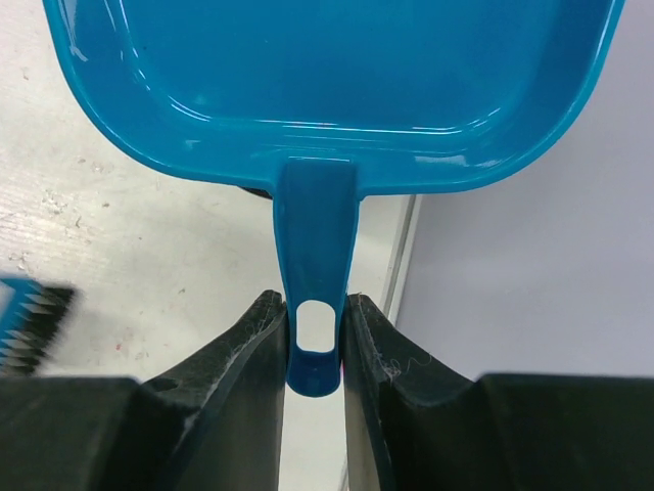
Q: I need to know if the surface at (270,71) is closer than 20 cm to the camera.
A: Yes
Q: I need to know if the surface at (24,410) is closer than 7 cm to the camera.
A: Yes
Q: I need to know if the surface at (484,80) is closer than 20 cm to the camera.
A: Yes
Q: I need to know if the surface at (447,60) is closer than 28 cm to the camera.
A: Yes
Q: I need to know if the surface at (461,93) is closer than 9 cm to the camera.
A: No
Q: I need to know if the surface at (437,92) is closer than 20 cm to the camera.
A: Yes
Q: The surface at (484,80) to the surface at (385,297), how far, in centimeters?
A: 43.6 cm
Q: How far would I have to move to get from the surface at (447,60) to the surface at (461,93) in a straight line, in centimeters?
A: 0.9 cm
